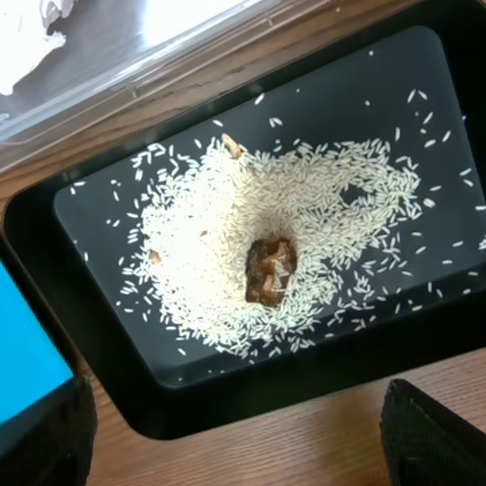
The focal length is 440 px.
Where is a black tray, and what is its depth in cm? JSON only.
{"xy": [169, 407], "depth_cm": 31.7}
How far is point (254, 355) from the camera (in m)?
0.309
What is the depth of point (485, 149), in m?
0.242
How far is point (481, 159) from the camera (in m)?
0.247
